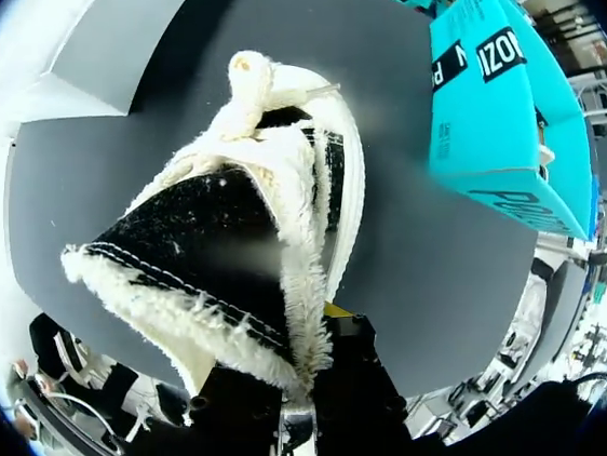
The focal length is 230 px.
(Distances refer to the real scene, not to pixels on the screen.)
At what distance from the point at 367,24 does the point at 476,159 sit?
0.234 metres

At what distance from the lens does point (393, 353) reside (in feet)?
0.923

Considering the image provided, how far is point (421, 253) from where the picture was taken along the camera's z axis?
26.2cm

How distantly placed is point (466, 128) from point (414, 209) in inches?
4.58

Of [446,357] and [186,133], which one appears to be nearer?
[186,133]

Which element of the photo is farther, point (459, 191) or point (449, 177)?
point (459, 191)

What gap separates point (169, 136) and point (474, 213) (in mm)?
416

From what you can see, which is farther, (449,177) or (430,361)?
(430,361)

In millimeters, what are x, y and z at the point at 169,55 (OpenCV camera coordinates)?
(-170, -213, 186)

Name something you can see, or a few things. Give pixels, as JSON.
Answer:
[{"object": "shoebox", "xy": [494, 109]}, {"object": "black shoe", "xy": [224, 238]}]

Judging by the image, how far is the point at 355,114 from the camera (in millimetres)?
228

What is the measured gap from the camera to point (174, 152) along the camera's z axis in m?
0.210

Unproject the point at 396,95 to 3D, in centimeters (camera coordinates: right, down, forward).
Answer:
(11.7, -16.2, 23.1)

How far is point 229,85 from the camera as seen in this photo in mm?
206

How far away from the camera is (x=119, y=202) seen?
0.205 metres

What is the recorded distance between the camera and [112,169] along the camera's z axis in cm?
19.8

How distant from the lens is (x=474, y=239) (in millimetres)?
275

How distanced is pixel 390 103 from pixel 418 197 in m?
0.120
